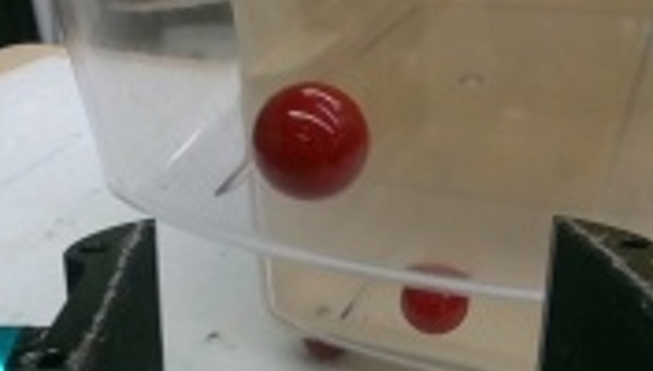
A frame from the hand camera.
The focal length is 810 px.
The camera is separated from the red ball handle at x=313, y=139 by 120 mm.
The distance from the camera to the spot at x=183, y=291 minus the distance to the spot at x=354, y=306 comes out to 72 mm.
Looking through the camera, the spot at x=246, y=302 is about 305 mm away.
From where the picture was taken, the spot at x=361, y=309 is about 241 mm away.
Taking depth into account, the spot at x=354, y=306 and the spot at x=421, y=343 are 24 mm apart.
From where the picture was taken, the spot at x=220, y=328 is about 291 mm away.
Comparing how far the spot at x=595, y=268 and the spot at x=421, y=343 are from the camera, the farther is the spot at x=421, y=343.
